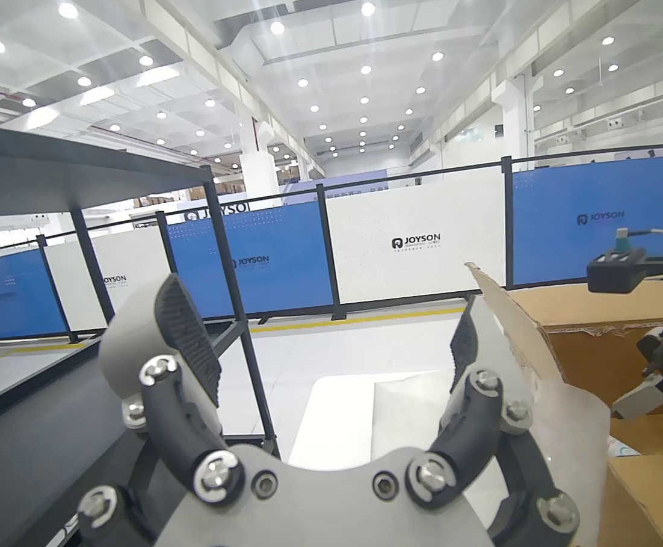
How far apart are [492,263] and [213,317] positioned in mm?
2544

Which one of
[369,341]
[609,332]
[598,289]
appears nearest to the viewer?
[598,289]

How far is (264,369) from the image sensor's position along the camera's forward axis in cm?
189.1

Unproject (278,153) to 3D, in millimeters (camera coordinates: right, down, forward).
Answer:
(-1093, -2515, 6006)

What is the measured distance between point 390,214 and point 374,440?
6.980ft

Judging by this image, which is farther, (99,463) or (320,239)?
(320,239)

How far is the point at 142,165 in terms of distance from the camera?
0.44m

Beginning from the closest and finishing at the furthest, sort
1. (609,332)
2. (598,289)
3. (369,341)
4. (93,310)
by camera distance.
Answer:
1. (598,289)
2. (609,332)
3. (369,341)
4. (93,310)

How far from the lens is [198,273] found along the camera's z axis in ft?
8.57

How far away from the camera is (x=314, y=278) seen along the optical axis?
8.413 ft

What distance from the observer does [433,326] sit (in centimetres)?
219.4

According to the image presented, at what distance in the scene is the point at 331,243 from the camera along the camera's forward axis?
2486mm

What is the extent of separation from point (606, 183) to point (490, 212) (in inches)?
37.55

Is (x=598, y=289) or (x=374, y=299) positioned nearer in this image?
(x=598, y=289)

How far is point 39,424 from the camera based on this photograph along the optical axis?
382 mm

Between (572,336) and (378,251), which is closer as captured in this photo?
(572,336)

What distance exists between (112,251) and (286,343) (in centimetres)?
191.6

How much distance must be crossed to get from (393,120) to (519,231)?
14.666 feet

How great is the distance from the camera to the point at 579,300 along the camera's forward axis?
467 millimetres

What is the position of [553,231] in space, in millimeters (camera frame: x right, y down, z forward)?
(1805, -340, 2317)

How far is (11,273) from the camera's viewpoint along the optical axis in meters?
2.72

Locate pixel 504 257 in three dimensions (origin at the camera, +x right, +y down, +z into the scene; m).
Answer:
(1.441, -0.136, 2.398)

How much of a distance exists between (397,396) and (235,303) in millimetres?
411
